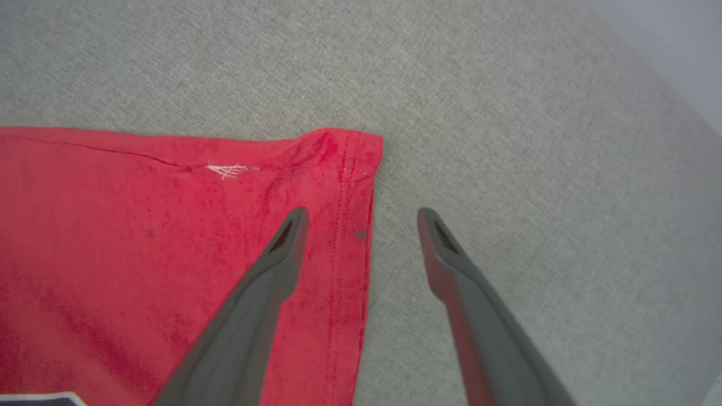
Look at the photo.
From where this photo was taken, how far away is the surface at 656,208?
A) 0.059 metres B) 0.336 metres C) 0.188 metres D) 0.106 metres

C

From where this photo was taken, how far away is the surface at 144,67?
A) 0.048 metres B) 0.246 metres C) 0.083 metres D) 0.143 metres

D

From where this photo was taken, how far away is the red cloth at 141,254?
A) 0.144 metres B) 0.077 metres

A

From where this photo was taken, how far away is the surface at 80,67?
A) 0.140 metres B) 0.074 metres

A

